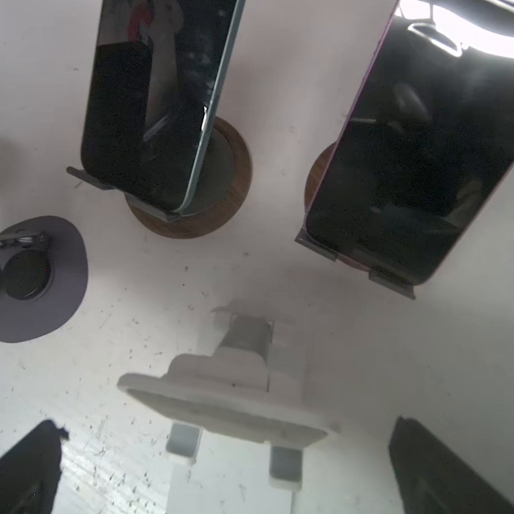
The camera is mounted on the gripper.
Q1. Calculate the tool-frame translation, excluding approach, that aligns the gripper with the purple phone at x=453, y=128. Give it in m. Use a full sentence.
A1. The alignment correction needed for the purple phone at x=453, y=128 in the end effector's frame is 0.098m to the right and 0.063m up.

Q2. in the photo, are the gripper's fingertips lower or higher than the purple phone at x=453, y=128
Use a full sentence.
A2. The gripper's fingertips are lower in the photo.

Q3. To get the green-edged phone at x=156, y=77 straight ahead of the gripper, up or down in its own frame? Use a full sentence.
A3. In the gripper's own frame, pointing straight at the green-edged phone at x=156, y=77 requires the gripper to move up.

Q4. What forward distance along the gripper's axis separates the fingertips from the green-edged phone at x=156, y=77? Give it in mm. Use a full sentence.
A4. To be level with the green-edged phone at x=156, y=77, the gripper must still advance 121mm.

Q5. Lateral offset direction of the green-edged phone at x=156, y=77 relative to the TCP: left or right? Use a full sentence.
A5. Compared with the jaws, the green-edged phone at x=156, y=77 is off to the left.

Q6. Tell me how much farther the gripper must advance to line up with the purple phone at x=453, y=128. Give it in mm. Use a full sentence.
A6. The remaining forward travel before the fingers are even with the purple phone at x=453, y=128 is 88mm.

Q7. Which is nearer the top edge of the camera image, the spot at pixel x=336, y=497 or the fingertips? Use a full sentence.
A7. The fingertips are nearer the top of the camera image than the spot at pixel x=336, y=497.

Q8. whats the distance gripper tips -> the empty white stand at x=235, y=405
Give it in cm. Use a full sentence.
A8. The straight-line distance between the gripper tips and the empty white stand at x=235, y=405 is 0.8cm.

